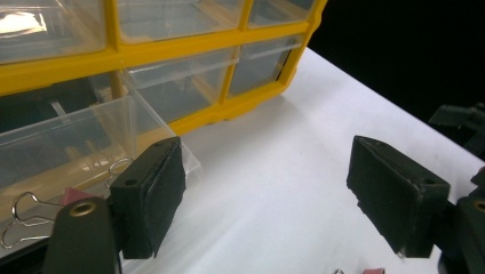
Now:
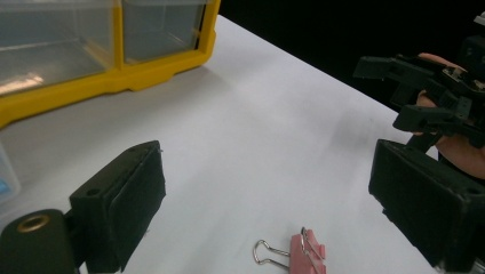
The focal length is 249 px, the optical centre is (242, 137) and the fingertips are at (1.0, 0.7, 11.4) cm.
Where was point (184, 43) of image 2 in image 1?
[269, 76]
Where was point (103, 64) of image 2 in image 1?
[210, 100]
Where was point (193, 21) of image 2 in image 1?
[279, 56]
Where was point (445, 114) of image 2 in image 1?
out of view
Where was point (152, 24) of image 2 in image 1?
[251, 66]
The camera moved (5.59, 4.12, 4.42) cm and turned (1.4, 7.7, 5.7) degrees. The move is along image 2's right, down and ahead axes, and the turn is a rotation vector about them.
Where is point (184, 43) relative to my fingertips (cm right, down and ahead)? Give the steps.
In image 1: (269, 76)
Lens distortion: small
With the camera's turn undone = (269, 76) rotated by (-1.4, -7.7, -5.7) degrees = (230, 82)
Parallax in x = 230 - 184 = 46 px
Pixels from centre = 230 - 242 = -12 px
Depth = (focal length × move right - pixels from centre × move ahead) / parallax = (249 × 5.59 - (-12) × 4.42) / 46 = (1391.91 - (-53.04)) / 46 = 1444.95 / 46 = 31.4 cm
Right of the camera = (x - centre x) × depth / focal length = (184 - 242) × 31.4 / 249 = -7.3 cm
Down from the camera = (y - centre y) × depth / focal length = (43 - 137) × 31.4 / 249 = -11.9 cm
From the fingertips = (right, down, depth) - fingertips = (-7.3, -11.9, 31.4) - (1.0, 0.7, 11.4) = (-8.3, -12.6, 20.0) cm
Between the fingers? no
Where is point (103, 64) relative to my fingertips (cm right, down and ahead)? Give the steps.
In image 1: (210, 100)
Lens distortion: small
With the camera's turn undone = (210, 100) rotated by (-1.4, -7.7, -5.7) degrees = (172, 110)
Parallax in x = 172 - 103 = 69 px
Pixels from centre = 172 - 242 = -70 px
Depth = (focal length × move right - pixels from centre × move ahead) / parallax = (249 × 5.59 - (-70) × 4.42) / 69 = (1391.91 - (-309.4)) / 69 = 1701.31 / 69 = 24.7 cm
Right of the camera ≈ -14.0 cm
Down from the camera ≈ -7.3 cm
From the fingertips = (right, down, depth) - fingertips = (-14.0, -7.3, 24.7) - (1.0, 0.7, 11.4) = (-15.0, -8.0, 13.3) cm
Between the fingers? no
